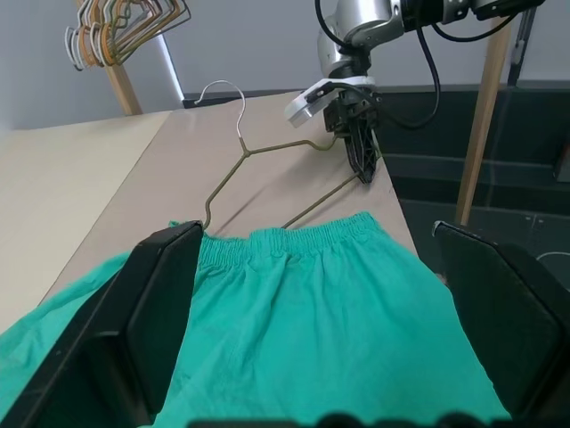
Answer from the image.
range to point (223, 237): 0.392 meters
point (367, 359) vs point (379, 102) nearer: point (367, 359)
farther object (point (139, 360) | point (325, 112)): point (325, 112)
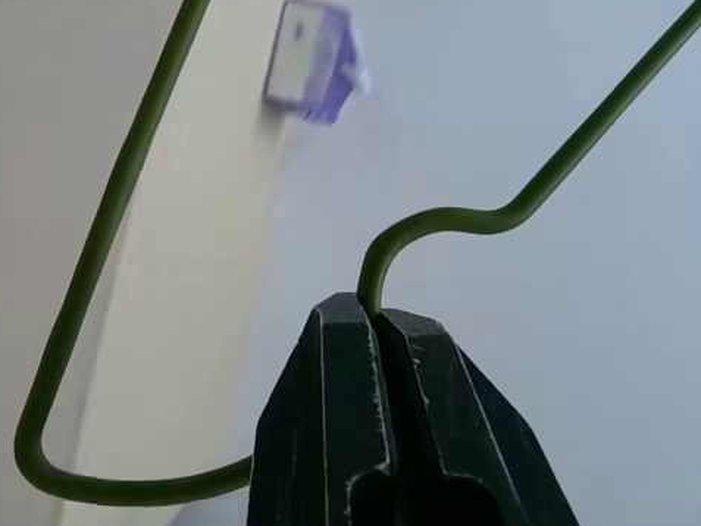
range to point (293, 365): 0.075 meters
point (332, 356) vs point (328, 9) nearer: point (332, 356)
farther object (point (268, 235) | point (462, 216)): point (268, 235)
